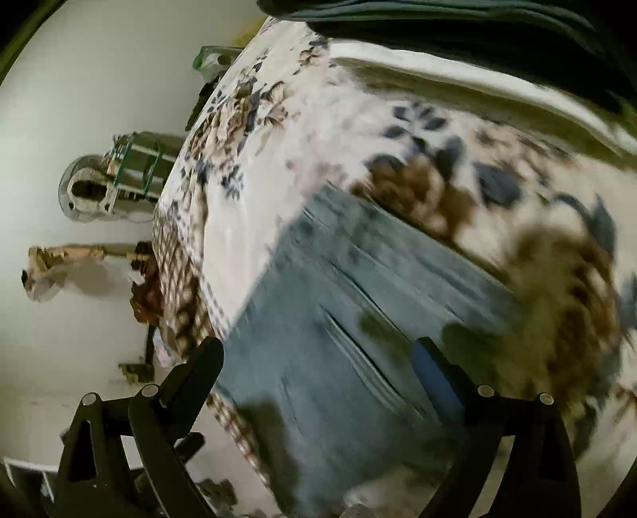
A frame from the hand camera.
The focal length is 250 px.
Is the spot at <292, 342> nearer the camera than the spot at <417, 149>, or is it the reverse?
The spot at <417, 149>, by the look of it.
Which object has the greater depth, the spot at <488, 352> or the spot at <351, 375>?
The spot at <351, 375>.
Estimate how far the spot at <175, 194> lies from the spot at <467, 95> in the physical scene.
~746 millimetres
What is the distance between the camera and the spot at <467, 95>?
The depth is 154 millimetres.
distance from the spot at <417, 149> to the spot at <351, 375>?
Looks like 239 millimetres.
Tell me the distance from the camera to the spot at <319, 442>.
It's about 240 millimetres away.
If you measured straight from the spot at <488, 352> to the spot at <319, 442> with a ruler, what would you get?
About 207 millimetres, straight-line.
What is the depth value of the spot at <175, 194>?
Approximately 632 millimetres.
